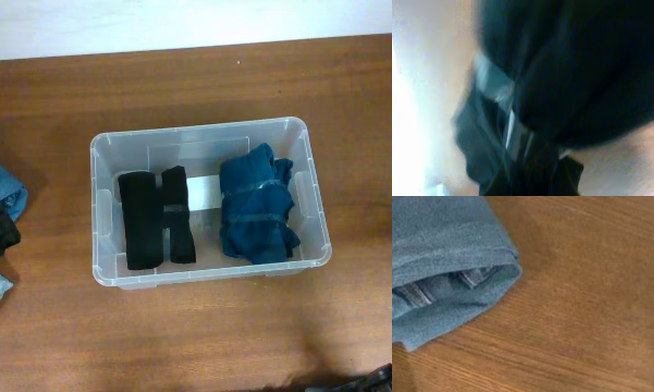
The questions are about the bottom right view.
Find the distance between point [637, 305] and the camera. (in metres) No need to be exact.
0.39
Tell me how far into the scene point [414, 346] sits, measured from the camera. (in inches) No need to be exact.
13
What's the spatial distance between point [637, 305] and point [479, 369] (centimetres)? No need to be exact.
16
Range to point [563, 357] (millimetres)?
359
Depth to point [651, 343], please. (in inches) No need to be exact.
15
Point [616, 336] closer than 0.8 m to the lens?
Yes
